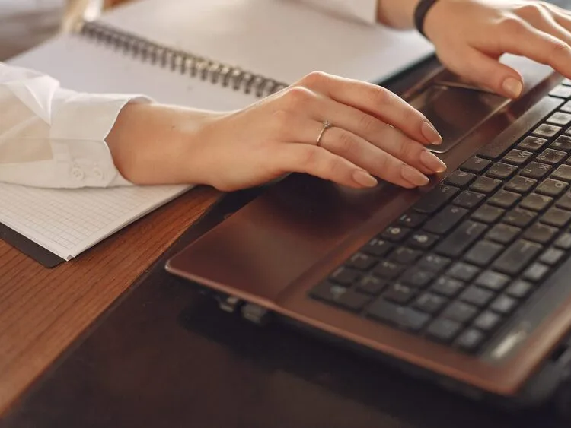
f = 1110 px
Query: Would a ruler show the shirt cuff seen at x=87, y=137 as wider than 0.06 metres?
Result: Yep
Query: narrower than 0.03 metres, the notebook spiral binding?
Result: Yep
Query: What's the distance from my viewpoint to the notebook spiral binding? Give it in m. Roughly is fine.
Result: 0.96 metres
